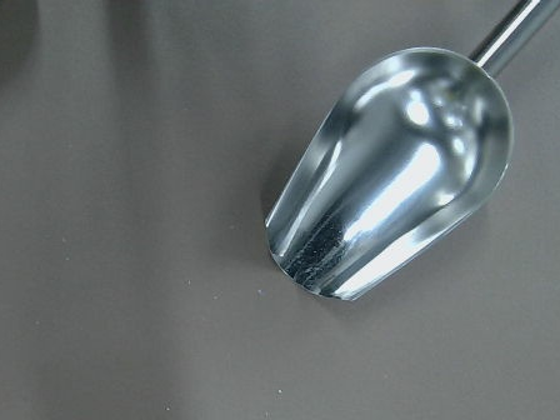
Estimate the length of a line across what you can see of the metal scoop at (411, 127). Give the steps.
True span ≈ 9.9 cm
Edges: (354, 82), (492, 192)
Span in pixels = √((492 - 354)² + (192 - 82)²) = 176 px
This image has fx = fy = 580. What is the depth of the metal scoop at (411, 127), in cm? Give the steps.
Distance from the camera = focal length · true span / span in pixels = 580 · 9.9 / 176 = 32.6 cm
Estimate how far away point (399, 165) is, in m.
0.332
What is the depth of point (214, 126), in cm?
36.2
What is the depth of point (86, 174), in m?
0.365
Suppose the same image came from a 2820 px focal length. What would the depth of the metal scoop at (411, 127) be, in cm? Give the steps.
Distance from the camera = focal length · true span / span in pixels = 2820 · 9.9 / 176 = 158.6 cm
